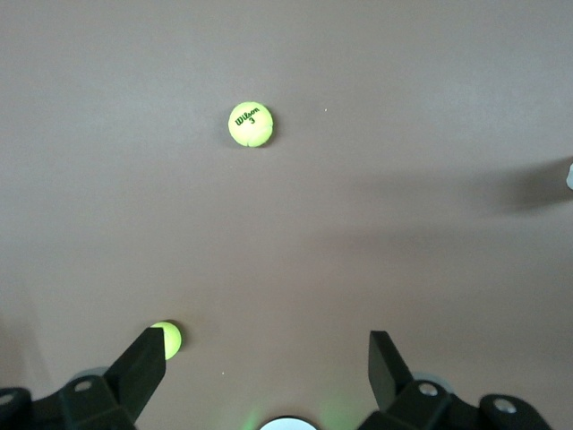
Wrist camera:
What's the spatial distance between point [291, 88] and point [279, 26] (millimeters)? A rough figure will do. 94
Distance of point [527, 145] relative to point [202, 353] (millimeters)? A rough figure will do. 691
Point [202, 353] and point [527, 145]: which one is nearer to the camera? point [527, 145]
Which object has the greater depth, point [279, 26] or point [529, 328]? point [529, 328]
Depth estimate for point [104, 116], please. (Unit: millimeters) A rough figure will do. 579
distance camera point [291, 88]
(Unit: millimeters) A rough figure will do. 563
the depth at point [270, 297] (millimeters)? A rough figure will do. 643
